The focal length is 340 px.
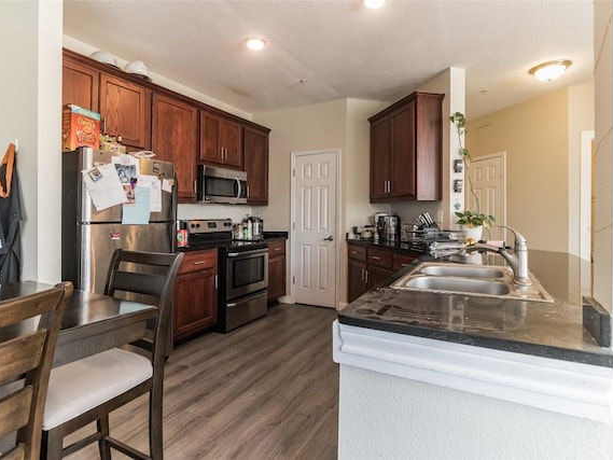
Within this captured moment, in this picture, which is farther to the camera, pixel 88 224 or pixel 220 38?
pixel 220 38

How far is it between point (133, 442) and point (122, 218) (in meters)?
1.42

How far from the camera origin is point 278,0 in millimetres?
2287

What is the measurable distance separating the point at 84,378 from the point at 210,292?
6.93 ft

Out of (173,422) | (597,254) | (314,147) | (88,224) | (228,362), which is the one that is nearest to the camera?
(597,254)

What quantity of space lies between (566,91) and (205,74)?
3943 millimetres

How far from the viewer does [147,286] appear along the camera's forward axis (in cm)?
153

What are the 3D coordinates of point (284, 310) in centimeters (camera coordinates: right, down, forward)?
(-27, 100, 425)

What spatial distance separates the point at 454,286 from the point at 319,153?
3104 millimetres

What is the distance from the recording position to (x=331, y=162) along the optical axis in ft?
14.3

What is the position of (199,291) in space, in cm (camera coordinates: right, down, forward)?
(-99, 57, 318)

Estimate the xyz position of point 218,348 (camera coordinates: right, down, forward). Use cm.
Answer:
(-77, 103, 300)

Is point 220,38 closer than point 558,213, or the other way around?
point 220,38

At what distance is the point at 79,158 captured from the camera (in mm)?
2202

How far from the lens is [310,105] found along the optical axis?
4.45 m

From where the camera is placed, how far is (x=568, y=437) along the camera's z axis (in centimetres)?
67

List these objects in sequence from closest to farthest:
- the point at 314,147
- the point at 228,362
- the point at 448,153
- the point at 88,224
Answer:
the point at 88,224 < the point at 228,362 < the point at 448,153 < the point at 314,147

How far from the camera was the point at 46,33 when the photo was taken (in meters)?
1.97

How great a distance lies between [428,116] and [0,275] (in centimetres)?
360

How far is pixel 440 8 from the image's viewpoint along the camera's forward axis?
2373 mm

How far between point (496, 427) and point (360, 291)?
10.5ft

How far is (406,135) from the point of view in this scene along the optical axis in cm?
357

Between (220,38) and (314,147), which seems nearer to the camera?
(220,38)
